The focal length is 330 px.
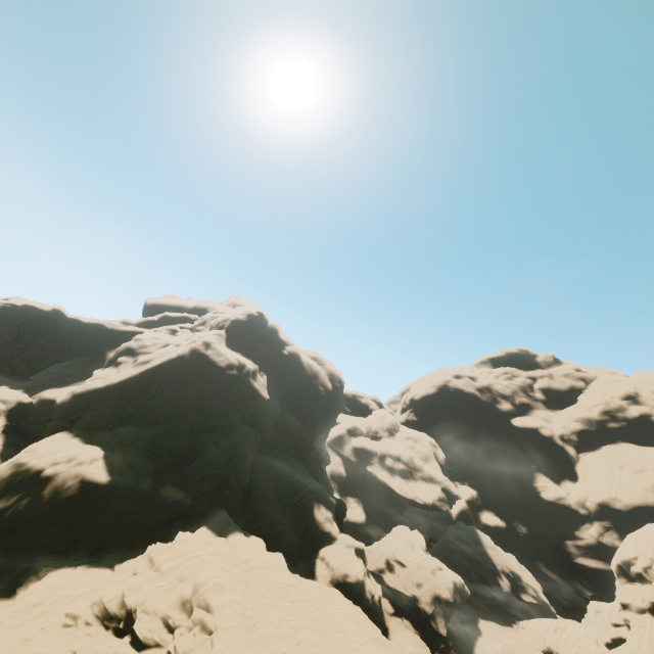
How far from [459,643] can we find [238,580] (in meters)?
42.4

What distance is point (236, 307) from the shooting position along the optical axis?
79.5 m

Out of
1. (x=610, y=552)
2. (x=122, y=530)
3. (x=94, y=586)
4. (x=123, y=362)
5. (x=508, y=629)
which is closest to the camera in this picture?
(x=94, y=586)

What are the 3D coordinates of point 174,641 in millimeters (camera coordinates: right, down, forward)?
(-9271, 19069, 19844)

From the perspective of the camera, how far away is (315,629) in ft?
85.1

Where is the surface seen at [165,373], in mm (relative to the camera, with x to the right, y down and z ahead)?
(-21949, 6301, 44312)

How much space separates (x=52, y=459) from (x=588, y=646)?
69125 mm

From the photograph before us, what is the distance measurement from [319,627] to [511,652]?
1397 inches

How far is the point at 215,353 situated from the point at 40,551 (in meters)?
27.0

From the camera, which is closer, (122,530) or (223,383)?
(122,530)

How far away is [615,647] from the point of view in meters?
44.8

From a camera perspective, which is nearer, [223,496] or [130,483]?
[130,483]

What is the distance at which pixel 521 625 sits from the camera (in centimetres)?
4962

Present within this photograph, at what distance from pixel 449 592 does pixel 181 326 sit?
206ft

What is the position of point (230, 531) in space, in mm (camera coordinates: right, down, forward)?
(-9662, 20500, 32719)

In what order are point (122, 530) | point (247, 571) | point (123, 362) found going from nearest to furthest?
point (247, 571) → point (122, 530) → point (123, 362)

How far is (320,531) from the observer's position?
145ft

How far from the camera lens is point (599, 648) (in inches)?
1759

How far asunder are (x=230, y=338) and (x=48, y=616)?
38.2 m

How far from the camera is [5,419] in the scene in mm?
35781

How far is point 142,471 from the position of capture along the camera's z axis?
116ft

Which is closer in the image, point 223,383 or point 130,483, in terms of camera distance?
point 130,483

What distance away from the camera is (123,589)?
22.8 m
